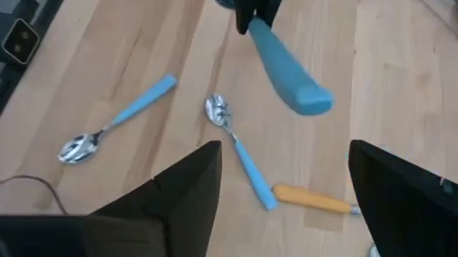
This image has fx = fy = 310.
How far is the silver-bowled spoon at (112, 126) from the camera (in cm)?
34.6
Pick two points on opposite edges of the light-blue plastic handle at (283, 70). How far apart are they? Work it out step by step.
True span ≈ 1.4 cm
Endpoints: (271, 82), (296, 59)
Span in the image = √((296 - 271)² + (82 - 59)²) = 34 px
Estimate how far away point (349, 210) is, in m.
0.369
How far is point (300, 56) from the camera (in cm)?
44.6
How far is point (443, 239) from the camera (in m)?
0.061
